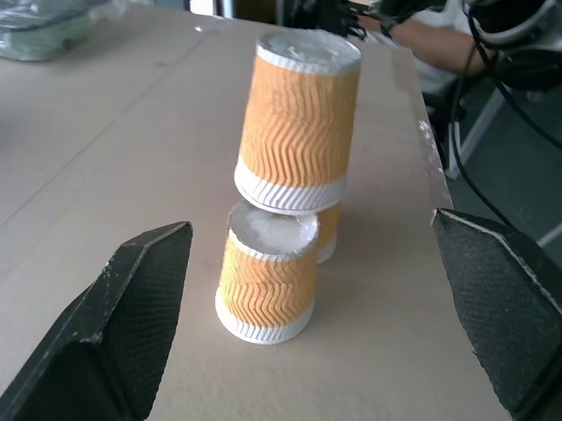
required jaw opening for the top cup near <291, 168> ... 0.06 m
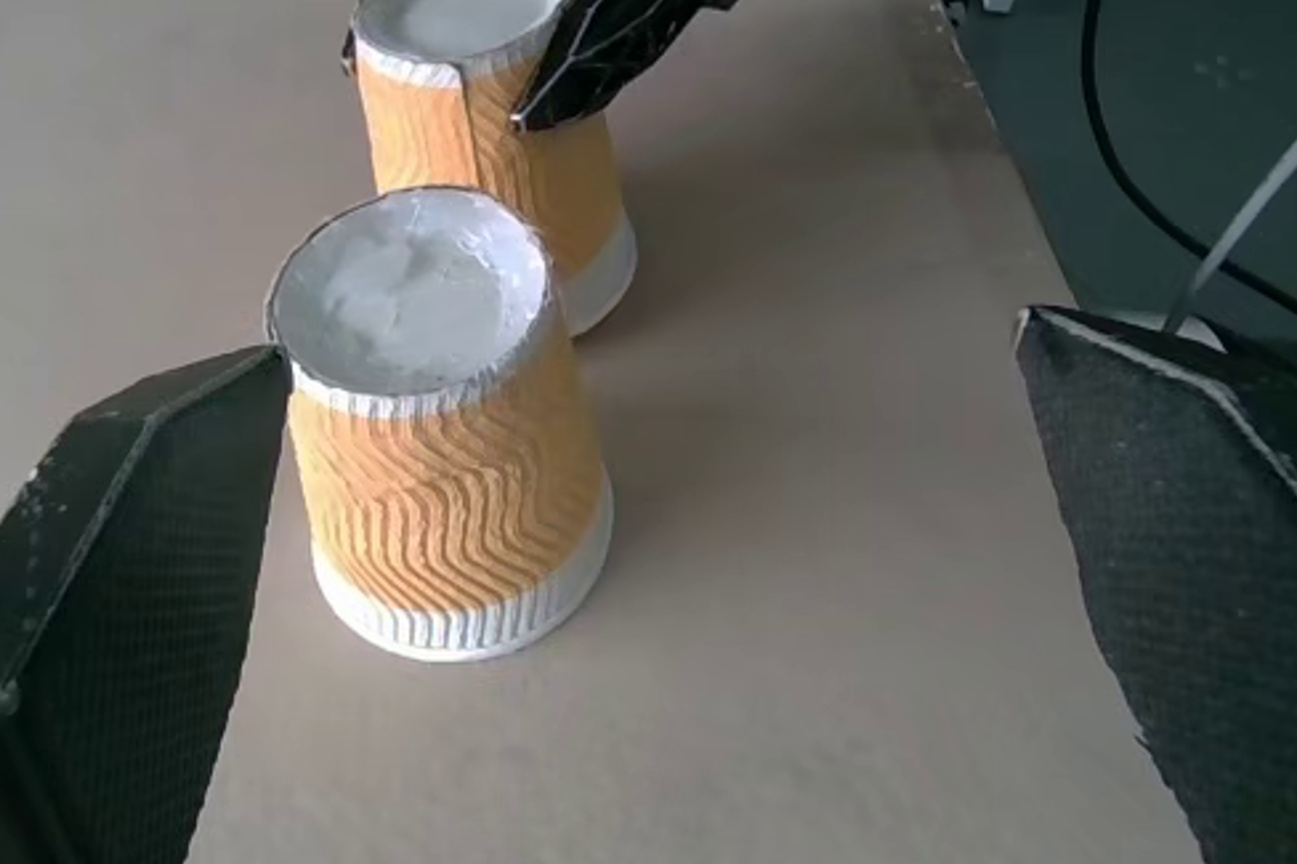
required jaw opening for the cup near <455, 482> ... 0.05 m
